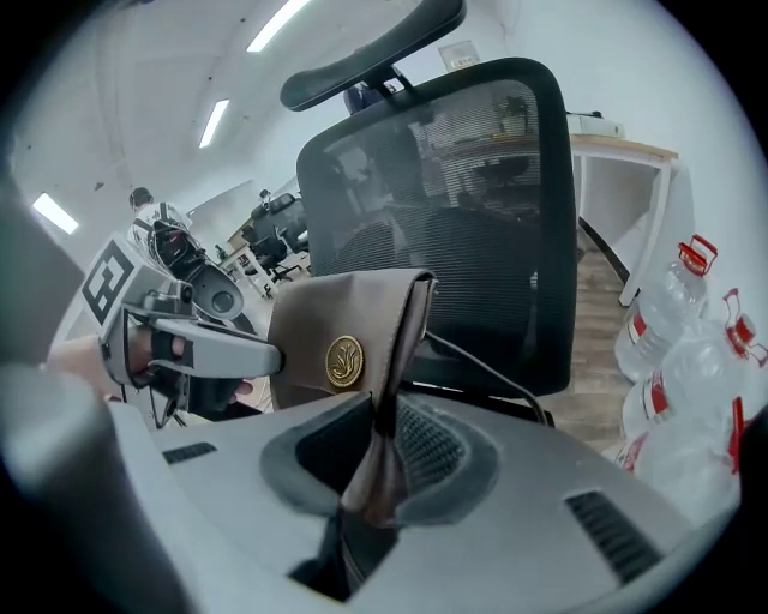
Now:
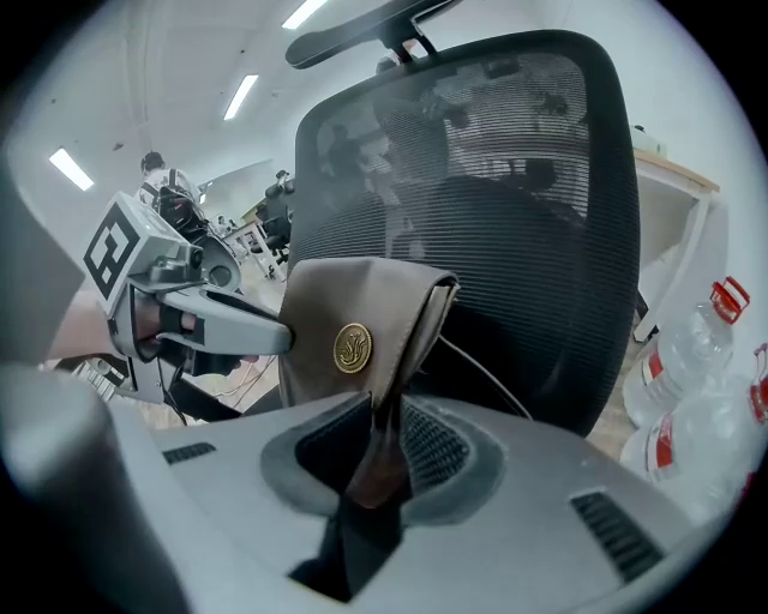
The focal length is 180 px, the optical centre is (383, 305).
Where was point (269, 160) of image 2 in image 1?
[249, 181]
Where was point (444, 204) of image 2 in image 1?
[427, 218]
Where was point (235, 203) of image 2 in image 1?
[219, 227]
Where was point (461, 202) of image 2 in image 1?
[439, 215]
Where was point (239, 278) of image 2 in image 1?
[242, 302]
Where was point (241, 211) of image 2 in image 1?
[227, 235]
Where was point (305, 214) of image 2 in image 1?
[313, 235]
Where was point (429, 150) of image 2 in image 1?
[410, 176]
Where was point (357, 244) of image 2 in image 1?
[365, 255]
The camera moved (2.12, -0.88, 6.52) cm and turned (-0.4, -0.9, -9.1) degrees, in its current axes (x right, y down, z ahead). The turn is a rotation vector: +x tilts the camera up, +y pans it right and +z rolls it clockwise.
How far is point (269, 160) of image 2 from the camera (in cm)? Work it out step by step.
Same point in image 1: (249, 181)
Lens distortion: too large to triangulate
Depth ≈ 336.6 cm
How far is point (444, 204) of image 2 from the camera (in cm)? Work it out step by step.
Same point in image 1: (427, 218)
Lens distortion: too large to triangulate
Depth ≈ 15.6 cm
